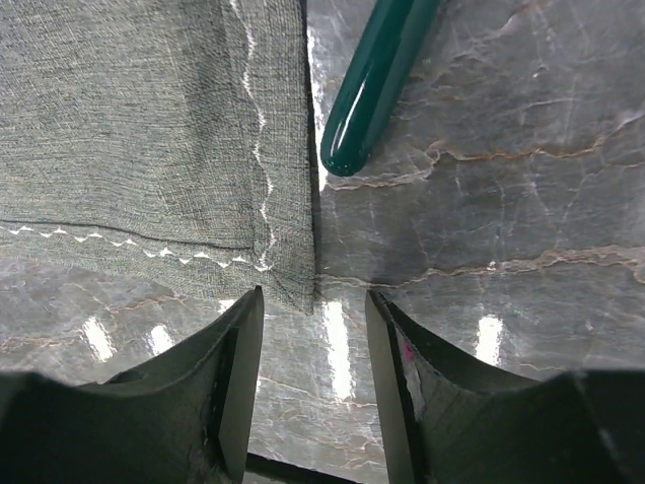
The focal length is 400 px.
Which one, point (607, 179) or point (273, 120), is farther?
point (273, 120)

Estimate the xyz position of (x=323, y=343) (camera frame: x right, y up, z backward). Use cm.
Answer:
(0.0, -4.4, -17.3)

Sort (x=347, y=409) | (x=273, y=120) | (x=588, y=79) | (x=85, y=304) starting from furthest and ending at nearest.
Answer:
(x=85, y=304) > (x=347, y=409) > (x=273, y=120) > (x=588, y=79)

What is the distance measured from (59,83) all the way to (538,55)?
0.162 m

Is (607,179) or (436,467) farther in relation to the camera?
(607,179)

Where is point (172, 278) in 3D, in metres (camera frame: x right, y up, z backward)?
(-0.069, -0.017, -0.183)

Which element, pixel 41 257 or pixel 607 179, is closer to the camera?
pixel 607 179

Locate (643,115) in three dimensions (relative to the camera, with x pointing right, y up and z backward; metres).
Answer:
(0.080, 0.031, -0.098)

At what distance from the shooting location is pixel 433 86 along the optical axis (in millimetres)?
109

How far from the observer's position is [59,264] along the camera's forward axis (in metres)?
0.206

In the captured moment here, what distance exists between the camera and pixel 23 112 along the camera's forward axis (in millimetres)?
161

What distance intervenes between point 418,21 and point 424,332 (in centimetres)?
7.6

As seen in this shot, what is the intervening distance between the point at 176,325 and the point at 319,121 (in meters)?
0.132

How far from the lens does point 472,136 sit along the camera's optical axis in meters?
0.113

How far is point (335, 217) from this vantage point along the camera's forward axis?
140mm

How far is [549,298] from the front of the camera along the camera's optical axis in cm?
13.0

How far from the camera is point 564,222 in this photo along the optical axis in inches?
4.59

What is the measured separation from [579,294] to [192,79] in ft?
0.472

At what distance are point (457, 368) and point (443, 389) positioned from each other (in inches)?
0.69

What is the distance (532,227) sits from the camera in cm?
12.0

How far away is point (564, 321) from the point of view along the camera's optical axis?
13.2 cm

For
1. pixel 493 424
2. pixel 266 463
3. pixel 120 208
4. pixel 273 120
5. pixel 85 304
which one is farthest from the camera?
pixel 266 463

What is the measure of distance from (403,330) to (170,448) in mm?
61
